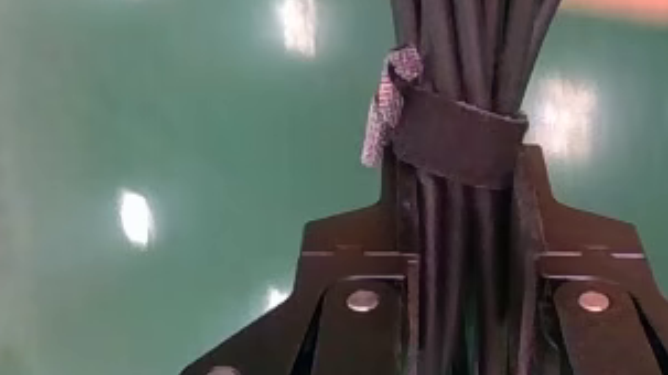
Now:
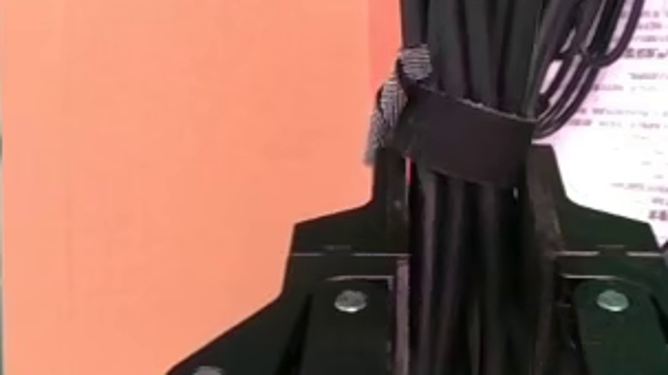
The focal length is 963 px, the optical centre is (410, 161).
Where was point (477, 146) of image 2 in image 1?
moved
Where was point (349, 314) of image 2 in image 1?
on the gripper
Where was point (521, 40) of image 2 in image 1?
on the gripper
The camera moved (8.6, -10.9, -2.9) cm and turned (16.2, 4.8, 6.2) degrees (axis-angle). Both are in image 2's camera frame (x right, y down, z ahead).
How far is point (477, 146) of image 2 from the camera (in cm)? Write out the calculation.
Same point in image 1: it moved, so can't triangulate
Estimated depth ≈ 14.2 cm
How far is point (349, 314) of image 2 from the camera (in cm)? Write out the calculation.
Same point in image 1: it moves with the camera, so can't triangulate
Estimated depth ≈ 11.8 cm
